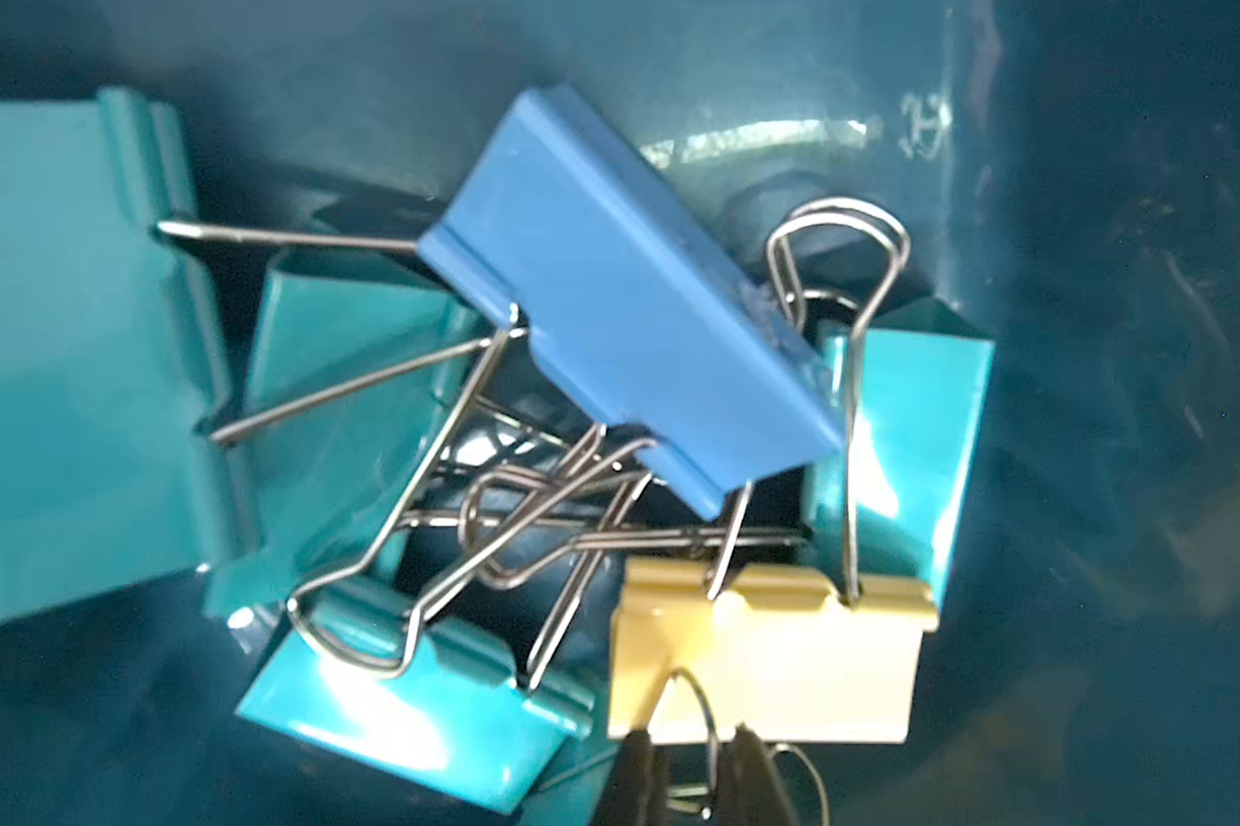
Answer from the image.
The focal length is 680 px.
1. Which of these two is further from the camera: the blue clip at 638,300, the yellow binder clip at 772,667?
the yellow binder clip
2. Determine the physical width of the blue clip at 638,300.
26 mm
3. How far is the yellow binder clip at 772,667 to the blue clip at 638,300?
63 mm
